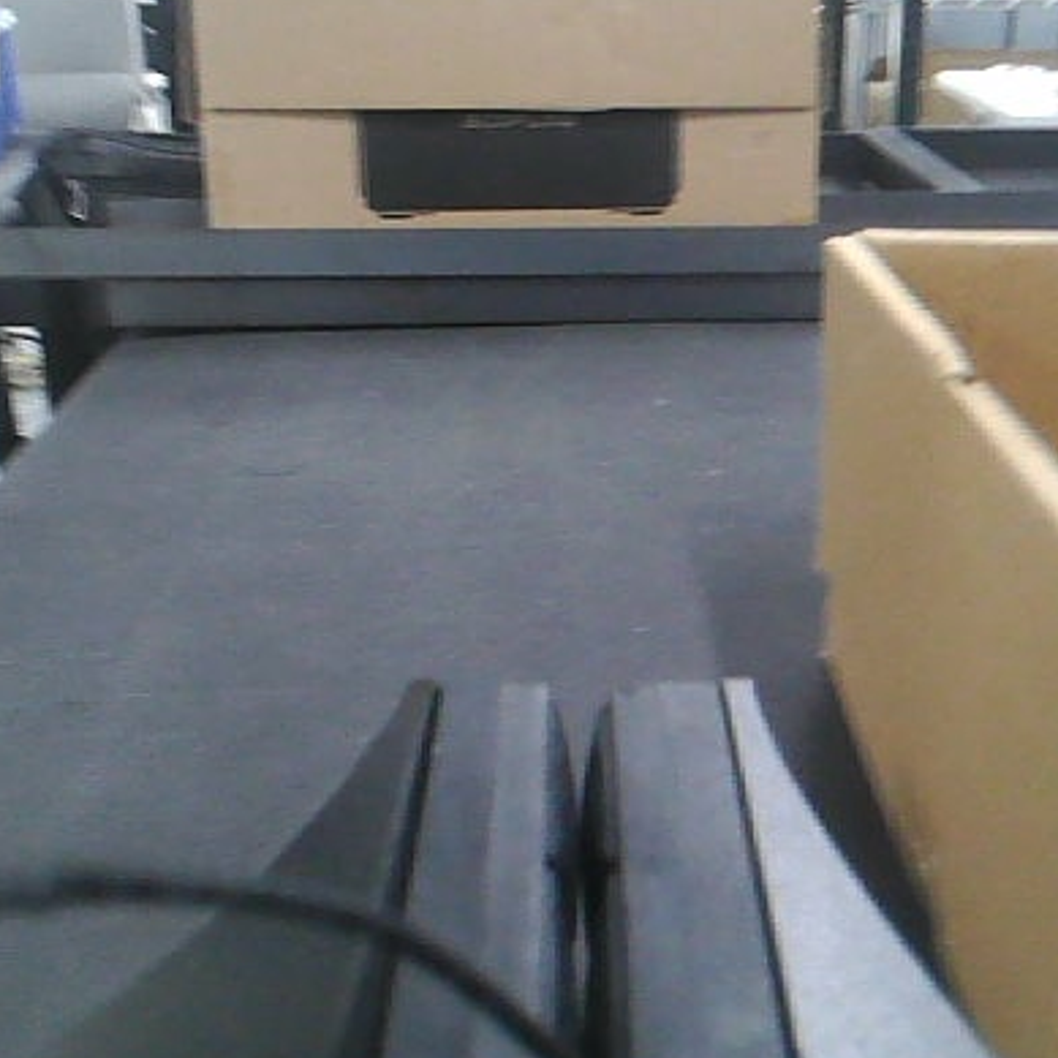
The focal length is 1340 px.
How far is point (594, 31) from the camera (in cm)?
99.1
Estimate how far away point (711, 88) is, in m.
1.01
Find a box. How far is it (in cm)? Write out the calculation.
Position in the image: (496, 74)
Opposite edges: (199, 77), (817, 77)
Size in pixels = 817 - 199 = 618 px
Physical size: about 45.8 cm
Depth = focal length * physical size / size in pixels = 1340 * 45.8 / 618 = 99.3 cm
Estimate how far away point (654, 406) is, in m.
0.88
